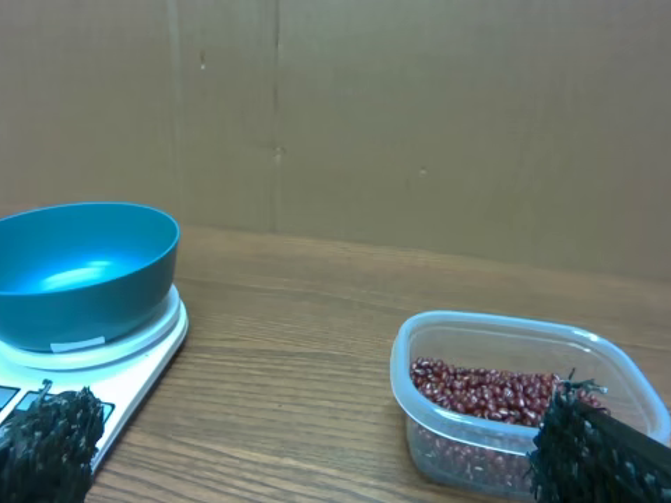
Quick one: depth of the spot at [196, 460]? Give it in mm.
300mm
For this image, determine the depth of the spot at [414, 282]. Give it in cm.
54.4cm
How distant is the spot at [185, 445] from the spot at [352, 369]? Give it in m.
0.148m
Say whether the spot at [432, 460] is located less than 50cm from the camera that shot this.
Yes
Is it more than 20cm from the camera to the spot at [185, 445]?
Yes
